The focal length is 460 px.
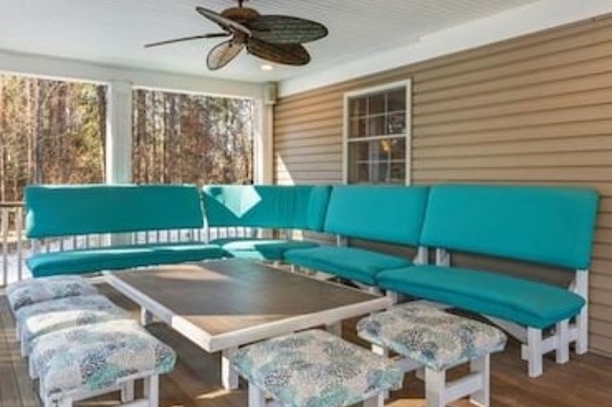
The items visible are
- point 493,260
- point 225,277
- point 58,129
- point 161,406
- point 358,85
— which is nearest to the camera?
point 161,406

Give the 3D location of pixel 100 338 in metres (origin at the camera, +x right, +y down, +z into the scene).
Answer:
(-0.99, 0.64, 2.15)

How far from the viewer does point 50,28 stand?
406 centimetres

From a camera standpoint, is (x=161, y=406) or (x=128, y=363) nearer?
(x=128, y=363)

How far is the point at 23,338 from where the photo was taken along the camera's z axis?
251 cm

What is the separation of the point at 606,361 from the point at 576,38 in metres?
2.35

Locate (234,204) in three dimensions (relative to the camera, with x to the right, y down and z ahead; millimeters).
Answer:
(-935, 1, 5812)

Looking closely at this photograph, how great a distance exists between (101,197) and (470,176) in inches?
148

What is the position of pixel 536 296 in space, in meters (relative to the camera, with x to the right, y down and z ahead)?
(1.46, 0.59, 3.17)

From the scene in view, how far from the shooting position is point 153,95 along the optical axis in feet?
30.9

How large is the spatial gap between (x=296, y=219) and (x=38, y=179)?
250 inches

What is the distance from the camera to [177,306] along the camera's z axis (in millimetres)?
2662

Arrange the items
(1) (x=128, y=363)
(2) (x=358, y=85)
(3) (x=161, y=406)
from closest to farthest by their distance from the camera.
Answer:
(1) (x=128, y=363) → (3) (x=161, y=406) → (2) (x=358, y=85)

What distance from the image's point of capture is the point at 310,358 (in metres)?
2.08

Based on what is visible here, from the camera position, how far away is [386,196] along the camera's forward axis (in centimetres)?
481

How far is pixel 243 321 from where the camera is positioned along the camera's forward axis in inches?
95.8

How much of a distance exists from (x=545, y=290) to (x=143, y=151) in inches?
314

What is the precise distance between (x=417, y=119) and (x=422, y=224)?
3.74 feet

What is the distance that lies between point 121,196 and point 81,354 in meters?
3.30

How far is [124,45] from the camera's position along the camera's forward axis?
4.63 metres

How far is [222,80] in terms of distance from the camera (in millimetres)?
6329

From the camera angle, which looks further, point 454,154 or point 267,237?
point 267,237

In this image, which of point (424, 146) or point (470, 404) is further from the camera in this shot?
point (424, 146)
